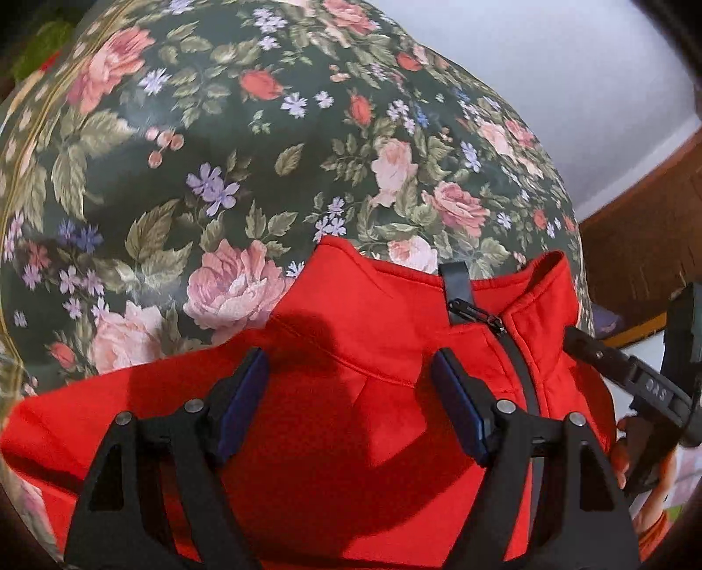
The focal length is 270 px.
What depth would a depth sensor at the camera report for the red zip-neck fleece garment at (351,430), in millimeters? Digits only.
94

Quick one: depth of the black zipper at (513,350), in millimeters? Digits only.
133

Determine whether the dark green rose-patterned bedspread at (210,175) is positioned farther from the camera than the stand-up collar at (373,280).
No.

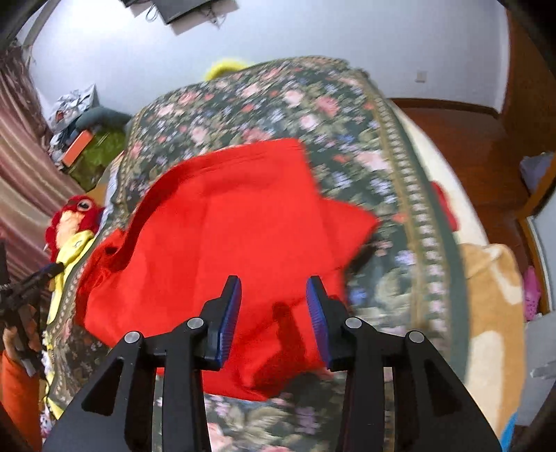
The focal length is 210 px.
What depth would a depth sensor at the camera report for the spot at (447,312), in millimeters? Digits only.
137

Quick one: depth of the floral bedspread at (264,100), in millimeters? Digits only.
383

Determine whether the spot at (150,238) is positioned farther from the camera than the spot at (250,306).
Yes.

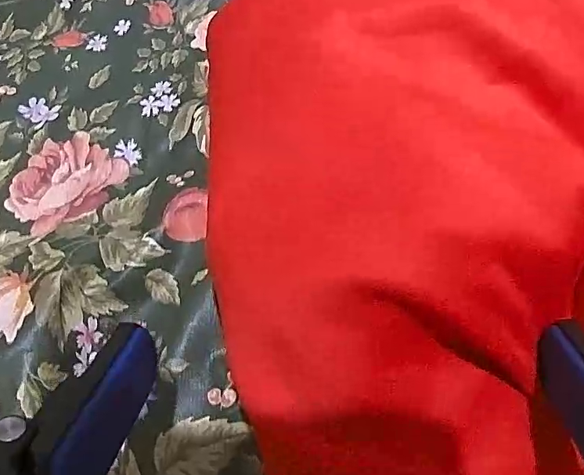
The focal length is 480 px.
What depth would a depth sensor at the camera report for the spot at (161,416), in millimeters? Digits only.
149

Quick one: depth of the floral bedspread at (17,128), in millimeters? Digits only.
229

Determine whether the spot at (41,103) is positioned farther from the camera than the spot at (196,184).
Yes.

